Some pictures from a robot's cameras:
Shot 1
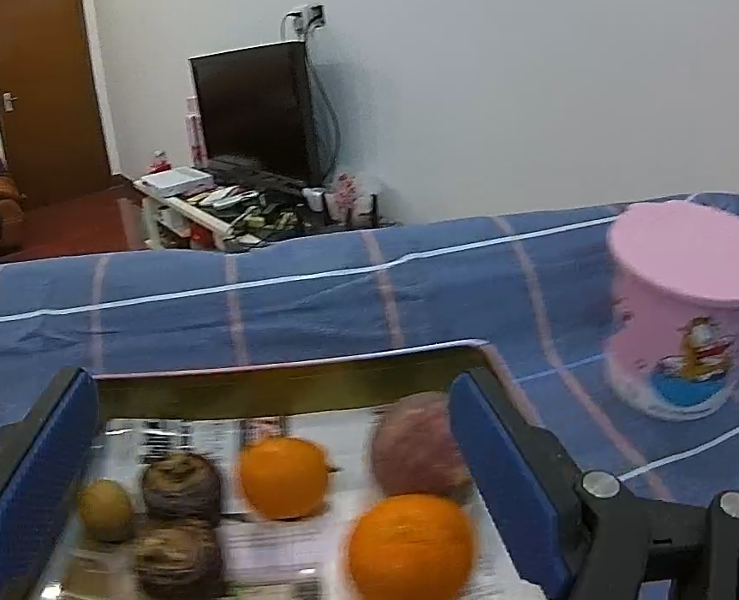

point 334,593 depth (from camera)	17.8 cm
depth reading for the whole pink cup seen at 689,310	21.1 cm
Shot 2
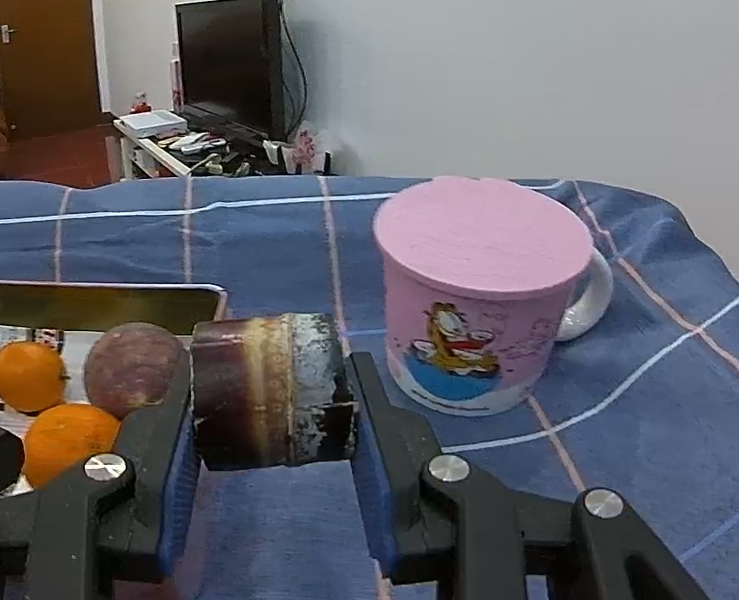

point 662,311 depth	25.3 cm
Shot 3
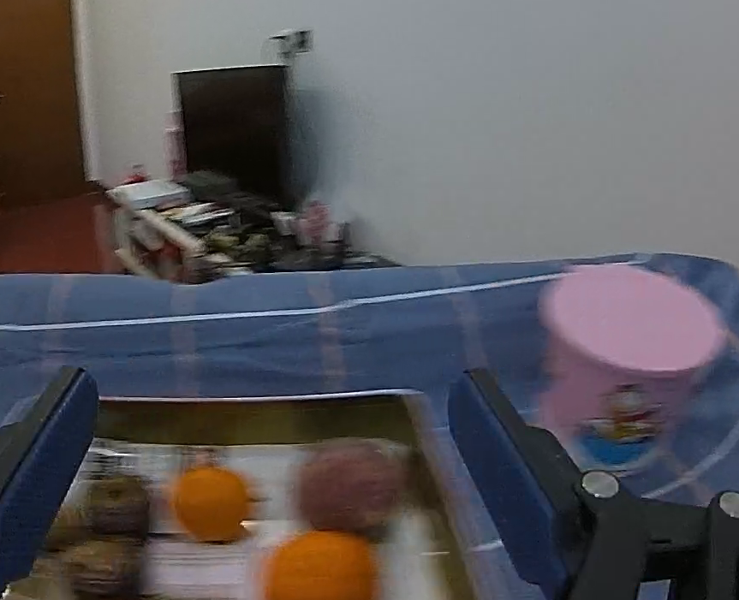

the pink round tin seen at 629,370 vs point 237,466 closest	the pink round tin seen at 629,370
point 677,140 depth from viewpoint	80.9 cm
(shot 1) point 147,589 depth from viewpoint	16.3 cm
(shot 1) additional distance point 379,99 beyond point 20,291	112.1 cm
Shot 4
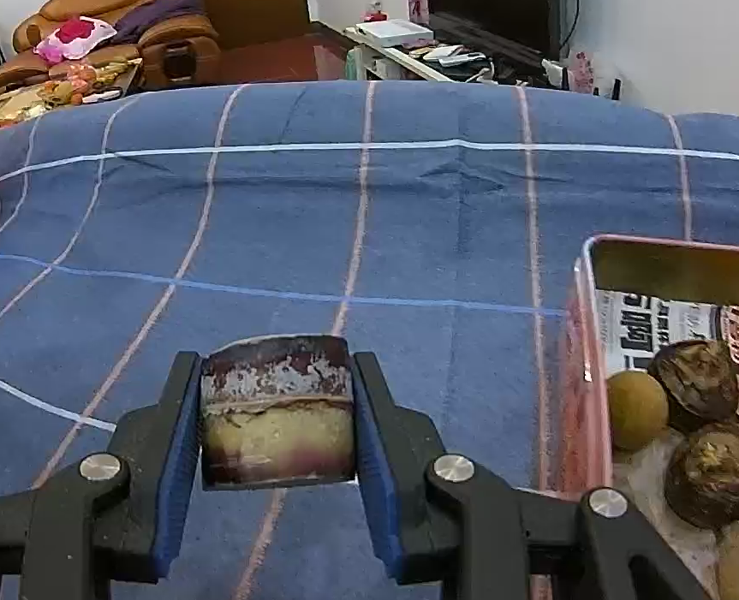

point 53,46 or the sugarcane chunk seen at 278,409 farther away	point 53,46
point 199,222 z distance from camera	28.9 cm
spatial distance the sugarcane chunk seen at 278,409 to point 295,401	0.3 cm
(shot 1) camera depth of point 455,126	125.3 cm
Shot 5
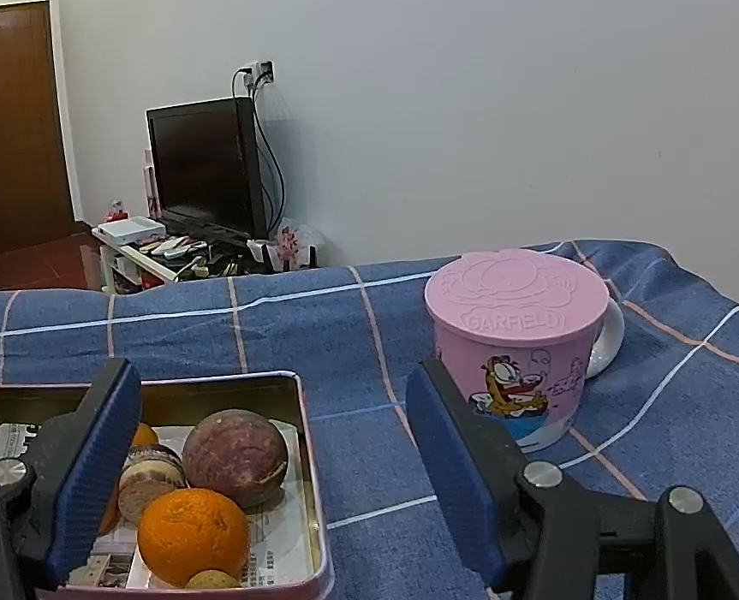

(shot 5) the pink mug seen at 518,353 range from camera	24.7 cm
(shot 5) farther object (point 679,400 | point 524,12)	point 524,12
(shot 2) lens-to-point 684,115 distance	72.9 cm
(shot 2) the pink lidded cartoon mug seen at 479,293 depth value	20.2 cm
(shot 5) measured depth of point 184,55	195.3 cm
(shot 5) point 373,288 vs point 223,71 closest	point 373,288
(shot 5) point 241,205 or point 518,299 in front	point 518,299
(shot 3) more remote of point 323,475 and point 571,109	point 571,109
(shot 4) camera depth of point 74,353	22.1 cm
